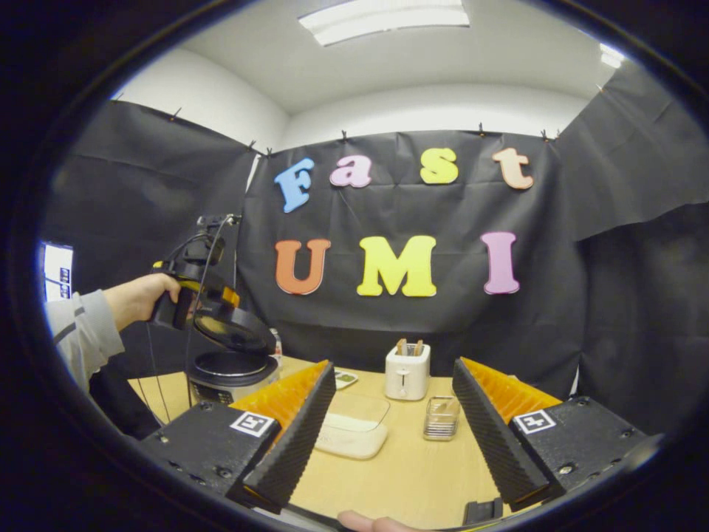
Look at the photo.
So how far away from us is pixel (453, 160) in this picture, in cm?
Roughly 106.7 cm.

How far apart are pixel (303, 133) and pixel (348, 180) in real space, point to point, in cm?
Around 96.6 cm, point to point.

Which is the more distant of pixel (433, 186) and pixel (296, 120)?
Pixel (296, 120), I'd say.

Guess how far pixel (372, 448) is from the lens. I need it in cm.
Around 32.8 cm.

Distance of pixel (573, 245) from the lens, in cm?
Maybe 73.6 cm.

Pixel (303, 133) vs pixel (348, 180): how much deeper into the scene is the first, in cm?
by 47.5 cm

